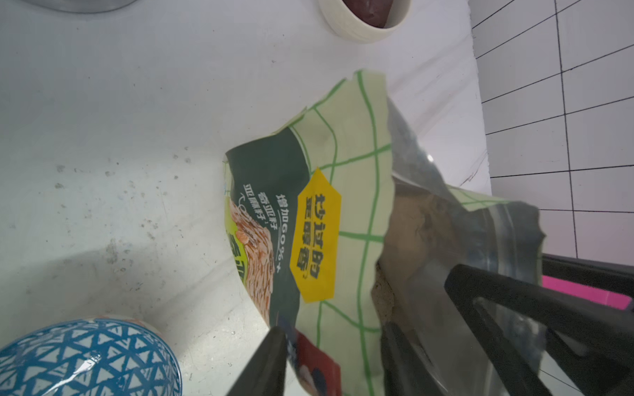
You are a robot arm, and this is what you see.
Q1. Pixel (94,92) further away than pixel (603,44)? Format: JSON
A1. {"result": false}

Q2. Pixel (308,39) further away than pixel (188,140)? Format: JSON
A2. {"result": true}

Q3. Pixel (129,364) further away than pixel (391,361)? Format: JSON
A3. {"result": true}

